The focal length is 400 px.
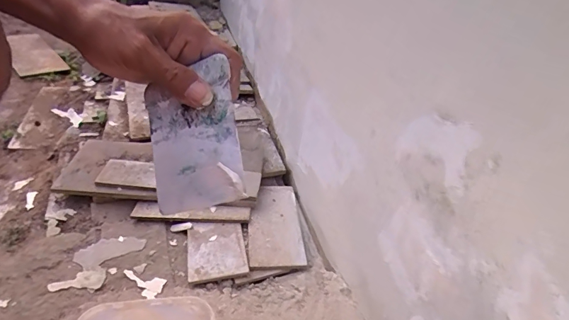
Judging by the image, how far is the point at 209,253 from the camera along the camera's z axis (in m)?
0.600

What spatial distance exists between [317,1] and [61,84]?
79.9 cm

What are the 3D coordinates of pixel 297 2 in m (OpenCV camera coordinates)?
(0.024, -0.289, 0.725)

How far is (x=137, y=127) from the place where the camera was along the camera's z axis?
87.6 centimetres

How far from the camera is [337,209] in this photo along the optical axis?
1.915 ft

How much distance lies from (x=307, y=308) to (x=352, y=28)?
0.407 meters

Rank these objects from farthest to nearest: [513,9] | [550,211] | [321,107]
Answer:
1. [321,107]
2. [513,9]
3. [550,211]

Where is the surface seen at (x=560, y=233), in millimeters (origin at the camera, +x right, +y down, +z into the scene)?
(184, 49, 264)

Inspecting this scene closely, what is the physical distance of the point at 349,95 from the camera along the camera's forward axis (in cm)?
58.8

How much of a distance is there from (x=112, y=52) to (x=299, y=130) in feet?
1.604

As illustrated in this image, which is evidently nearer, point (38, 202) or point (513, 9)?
point (513, 9)

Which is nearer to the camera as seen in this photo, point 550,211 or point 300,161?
point 550,211

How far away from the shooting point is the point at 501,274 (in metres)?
0.304

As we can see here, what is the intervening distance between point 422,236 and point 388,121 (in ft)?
0.460

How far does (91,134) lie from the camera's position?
34.68 inches

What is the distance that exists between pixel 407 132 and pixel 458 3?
132 millimetres

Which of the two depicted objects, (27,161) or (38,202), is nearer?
(38,202)

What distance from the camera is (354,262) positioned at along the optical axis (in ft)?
1.777

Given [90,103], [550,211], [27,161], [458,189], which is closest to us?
[550,211]

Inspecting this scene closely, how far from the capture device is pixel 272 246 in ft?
2.021

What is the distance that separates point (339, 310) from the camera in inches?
20.77

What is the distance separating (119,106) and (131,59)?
73.5cm

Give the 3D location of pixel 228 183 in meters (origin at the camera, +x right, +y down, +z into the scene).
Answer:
(-0.038, 0.016, 0.273)
